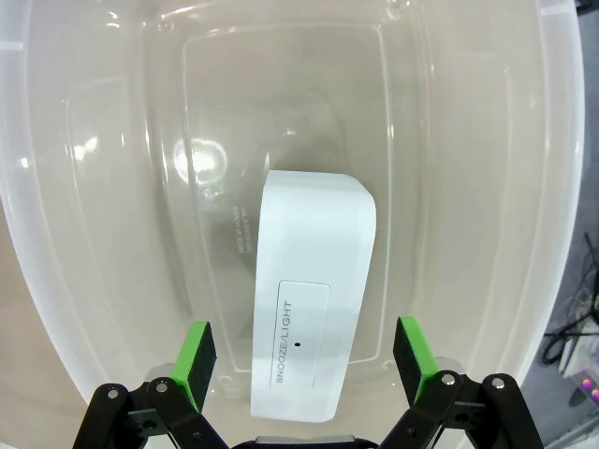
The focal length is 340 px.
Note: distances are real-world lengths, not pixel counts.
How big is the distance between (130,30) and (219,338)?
8.39 inches

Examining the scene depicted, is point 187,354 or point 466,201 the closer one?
point 187,354

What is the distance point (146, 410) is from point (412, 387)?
0.287ft

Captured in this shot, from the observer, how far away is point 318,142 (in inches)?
7.38

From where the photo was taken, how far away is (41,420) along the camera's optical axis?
10.94 inches

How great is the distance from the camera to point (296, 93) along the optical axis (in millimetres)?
177

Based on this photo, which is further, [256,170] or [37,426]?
[37,426]

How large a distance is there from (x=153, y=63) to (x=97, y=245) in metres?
0.12

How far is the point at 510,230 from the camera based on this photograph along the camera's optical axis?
13.6cm

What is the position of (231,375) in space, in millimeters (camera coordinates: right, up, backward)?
(-53, -114, -250)

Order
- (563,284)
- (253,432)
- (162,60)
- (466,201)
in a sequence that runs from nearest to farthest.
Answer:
(162,60) → (466,201) → (253,432) → (563,284)

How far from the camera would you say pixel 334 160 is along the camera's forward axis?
0.19 meters

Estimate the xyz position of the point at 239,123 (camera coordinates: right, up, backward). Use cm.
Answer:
(-3.4, 6.1, -18.2)

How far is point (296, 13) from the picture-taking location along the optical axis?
16.0 cm

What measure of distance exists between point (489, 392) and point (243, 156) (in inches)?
6.50

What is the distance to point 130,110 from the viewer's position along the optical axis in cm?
17.4

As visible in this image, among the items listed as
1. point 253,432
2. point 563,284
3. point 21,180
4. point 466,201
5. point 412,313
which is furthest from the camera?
point 563,284

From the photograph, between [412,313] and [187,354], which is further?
[412,313]

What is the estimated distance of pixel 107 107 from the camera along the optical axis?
0.562ft

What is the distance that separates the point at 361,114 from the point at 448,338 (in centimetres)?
17.2

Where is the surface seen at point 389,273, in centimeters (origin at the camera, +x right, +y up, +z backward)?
(6.0, -2.8, -21.9)

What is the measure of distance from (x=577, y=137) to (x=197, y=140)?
0.19 m

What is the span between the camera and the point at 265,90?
0.18 meters
